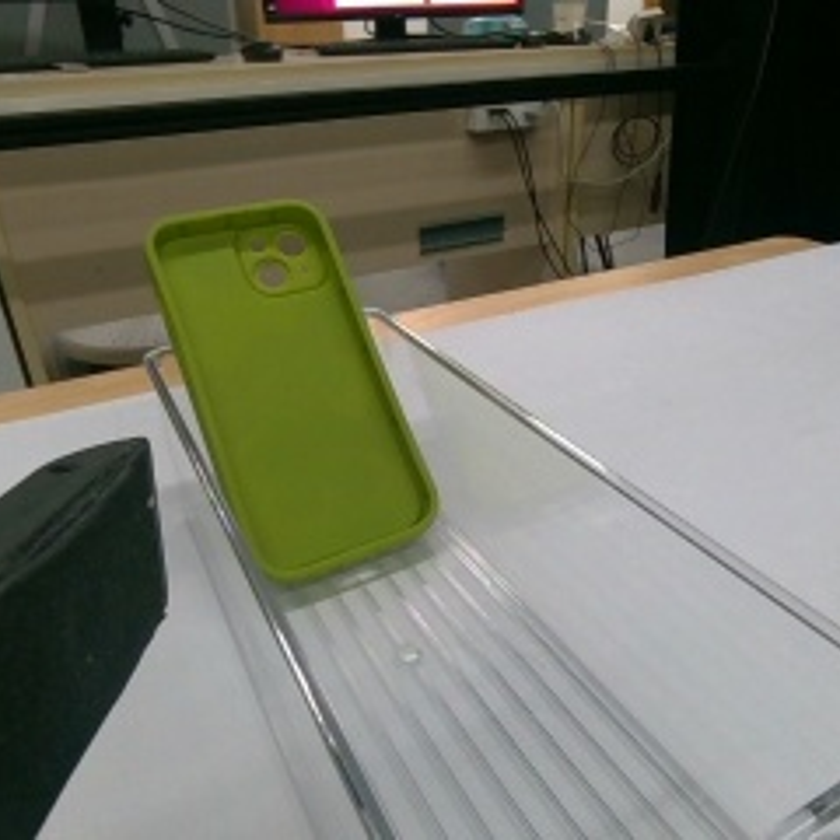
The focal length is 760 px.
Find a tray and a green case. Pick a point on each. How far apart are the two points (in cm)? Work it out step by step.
Tray: at (565, 680), depth ≈ 23.4 cm
Green case: at (313, 449), depth ≈ 29.2 cm
Offset in the image plane ≈ 11.1 cm
Depth offset = 29.2 - 23.4 = 5.8 cm
Straight-line distance = √(offset in the image plane² + depth offset²) = √(11.1² + 5.8²) = 12.5 cm
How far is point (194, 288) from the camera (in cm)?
30.2
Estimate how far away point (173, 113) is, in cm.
102.3
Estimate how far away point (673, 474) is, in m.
0.341
